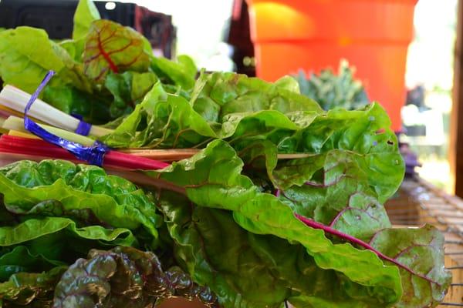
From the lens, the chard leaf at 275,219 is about sixty-seven centimetres away.
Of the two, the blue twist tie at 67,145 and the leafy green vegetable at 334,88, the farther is the leafy green vegetable.
